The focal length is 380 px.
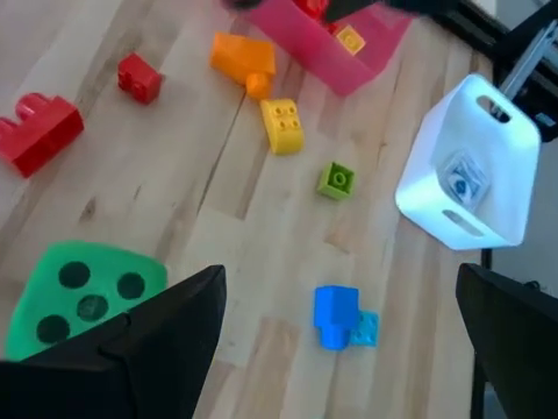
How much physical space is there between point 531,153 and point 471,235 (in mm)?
159

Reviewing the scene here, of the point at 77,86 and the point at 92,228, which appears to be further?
the point at 77,86

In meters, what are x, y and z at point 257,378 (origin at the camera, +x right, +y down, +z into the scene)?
(-0.019, 0.153, 0.340)

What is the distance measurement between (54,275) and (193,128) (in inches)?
7.68

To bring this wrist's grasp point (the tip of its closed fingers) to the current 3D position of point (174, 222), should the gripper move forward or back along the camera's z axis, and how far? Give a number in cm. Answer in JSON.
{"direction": "forward", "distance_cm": 24.4}

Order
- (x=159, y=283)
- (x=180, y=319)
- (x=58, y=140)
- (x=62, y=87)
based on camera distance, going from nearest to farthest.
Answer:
(x=180, y=319) → (x=159, y=283) → (x=58, y=140) → (x=62, y=87)

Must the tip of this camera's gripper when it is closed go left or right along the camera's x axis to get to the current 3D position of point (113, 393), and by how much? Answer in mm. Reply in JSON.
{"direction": "left", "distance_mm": 44}

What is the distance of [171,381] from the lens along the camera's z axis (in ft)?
0.25

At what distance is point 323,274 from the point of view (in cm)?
39.2

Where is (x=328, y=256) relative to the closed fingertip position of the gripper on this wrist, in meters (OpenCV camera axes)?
(0.034, 0.030, 0.291)

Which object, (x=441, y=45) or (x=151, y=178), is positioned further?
(x=441, y=45)

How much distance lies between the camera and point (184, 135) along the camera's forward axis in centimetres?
37.8

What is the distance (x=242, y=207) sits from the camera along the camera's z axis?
38.0cm

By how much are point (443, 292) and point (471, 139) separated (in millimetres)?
225

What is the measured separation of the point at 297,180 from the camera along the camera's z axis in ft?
1.35

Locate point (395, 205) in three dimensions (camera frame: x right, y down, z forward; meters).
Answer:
(0.144, -0.005, 0.452)

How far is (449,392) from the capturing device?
40.7cm

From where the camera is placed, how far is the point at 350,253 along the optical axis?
41.0 cm

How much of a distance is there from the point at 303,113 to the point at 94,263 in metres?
0.28

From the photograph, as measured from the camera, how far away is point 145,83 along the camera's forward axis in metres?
0.34

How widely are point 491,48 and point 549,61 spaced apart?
0.15 m

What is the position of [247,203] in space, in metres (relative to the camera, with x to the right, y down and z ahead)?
(-0.031, -0.006, 0.383)

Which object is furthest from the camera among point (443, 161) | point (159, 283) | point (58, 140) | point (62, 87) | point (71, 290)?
point (443, 161)

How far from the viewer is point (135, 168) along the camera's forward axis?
1.158ft

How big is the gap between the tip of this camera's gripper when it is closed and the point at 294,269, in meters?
0.28

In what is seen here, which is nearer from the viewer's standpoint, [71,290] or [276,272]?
[71,290]

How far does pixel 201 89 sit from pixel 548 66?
63.9cm
